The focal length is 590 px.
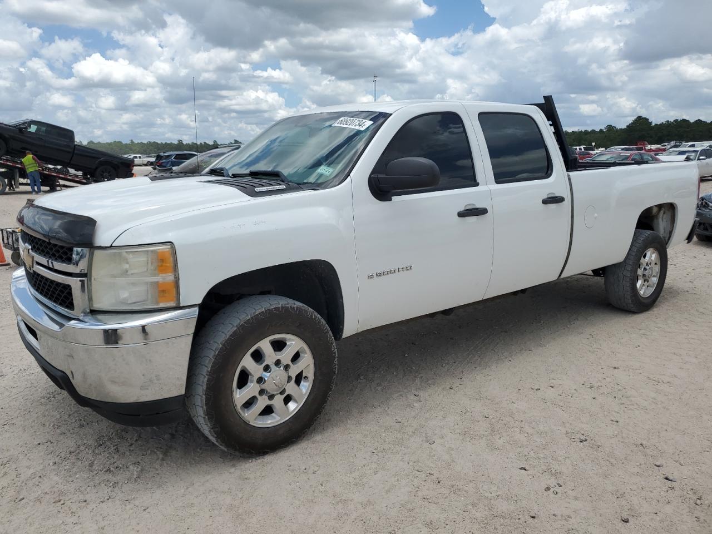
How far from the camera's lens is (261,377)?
10.3 feet

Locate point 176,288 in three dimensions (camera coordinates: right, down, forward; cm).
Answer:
(-86, 10, 280)

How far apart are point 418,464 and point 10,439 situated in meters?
2.41

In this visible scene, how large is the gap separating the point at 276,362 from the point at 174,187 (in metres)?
1.24

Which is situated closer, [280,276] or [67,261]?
[67,261]

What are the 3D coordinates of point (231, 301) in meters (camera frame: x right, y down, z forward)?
(-0.76, 0.21, 3.57)

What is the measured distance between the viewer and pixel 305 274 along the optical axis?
3.54 m

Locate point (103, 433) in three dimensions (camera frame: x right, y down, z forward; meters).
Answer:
(-1.54, 1.01, 3.57)

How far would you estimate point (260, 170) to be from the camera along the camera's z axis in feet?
12.8

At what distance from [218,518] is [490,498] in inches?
51.4

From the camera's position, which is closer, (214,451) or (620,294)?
(214,451)

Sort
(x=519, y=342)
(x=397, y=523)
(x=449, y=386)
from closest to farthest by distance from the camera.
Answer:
1. (x=397, y=523)
2. (x=449, y=386)
3. (x=519, y=342)

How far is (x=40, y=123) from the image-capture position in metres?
21.5

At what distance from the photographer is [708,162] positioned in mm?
23797

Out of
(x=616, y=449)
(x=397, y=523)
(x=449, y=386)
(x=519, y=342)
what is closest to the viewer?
(x=397, y=523)

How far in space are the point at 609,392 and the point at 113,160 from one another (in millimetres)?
22818

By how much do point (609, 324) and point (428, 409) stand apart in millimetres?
2591

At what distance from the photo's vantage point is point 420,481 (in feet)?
9.87

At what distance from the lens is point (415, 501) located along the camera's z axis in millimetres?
2850

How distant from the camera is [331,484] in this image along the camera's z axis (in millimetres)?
3006

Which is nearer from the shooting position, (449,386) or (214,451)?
(214,451)

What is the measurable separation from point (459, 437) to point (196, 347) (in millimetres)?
1604

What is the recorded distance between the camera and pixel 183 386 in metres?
2.94
